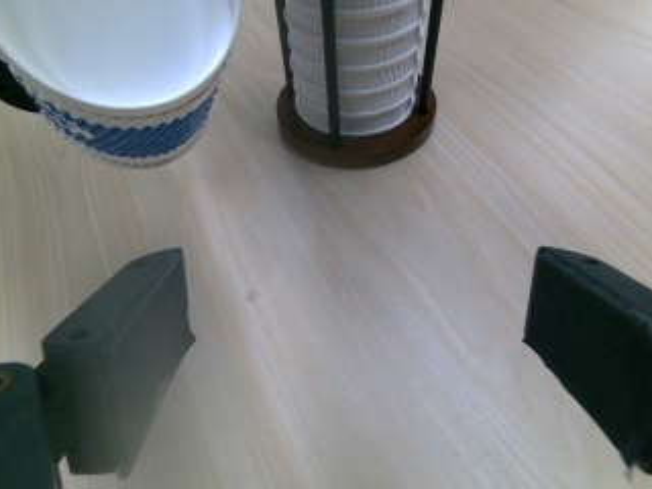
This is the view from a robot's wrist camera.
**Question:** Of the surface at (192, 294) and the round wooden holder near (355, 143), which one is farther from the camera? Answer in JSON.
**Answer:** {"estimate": "round wooden holder near (355, 143)"}

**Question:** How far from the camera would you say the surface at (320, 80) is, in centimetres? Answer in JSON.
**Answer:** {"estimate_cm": 25.1}

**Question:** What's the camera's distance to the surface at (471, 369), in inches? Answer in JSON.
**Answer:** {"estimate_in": 8.0}

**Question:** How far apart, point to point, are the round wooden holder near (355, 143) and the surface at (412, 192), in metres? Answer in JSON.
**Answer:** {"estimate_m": 0.046}

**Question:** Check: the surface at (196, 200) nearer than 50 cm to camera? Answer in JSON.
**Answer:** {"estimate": true}

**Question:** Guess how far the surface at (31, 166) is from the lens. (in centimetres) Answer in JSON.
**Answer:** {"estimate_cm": 30.0}

